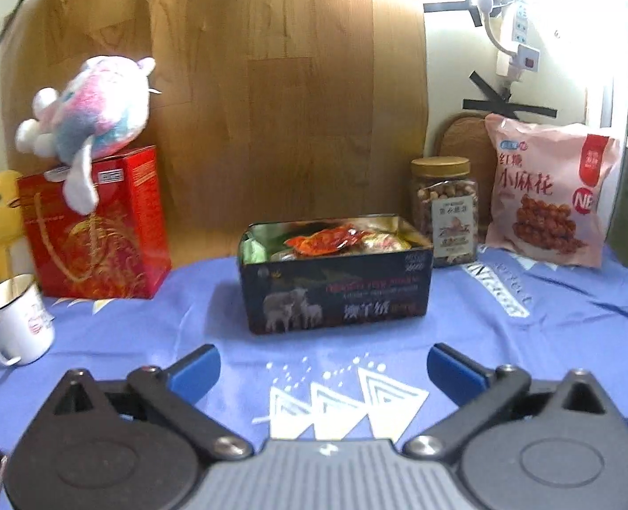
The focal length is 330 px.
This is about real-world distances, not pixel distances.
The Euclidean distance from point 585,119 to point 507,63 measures 277mm.
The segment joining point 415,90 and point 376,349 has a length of 374mm.
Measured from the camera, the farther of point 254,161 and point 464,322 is point 254,161.
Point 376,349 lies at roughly 307mm from the camera.
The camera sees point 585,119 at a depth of 481mm.
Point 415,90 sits 435mm from the camera.
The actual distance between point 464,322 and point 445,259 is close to 146mm.
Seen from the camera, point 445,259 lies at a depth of 460mm.
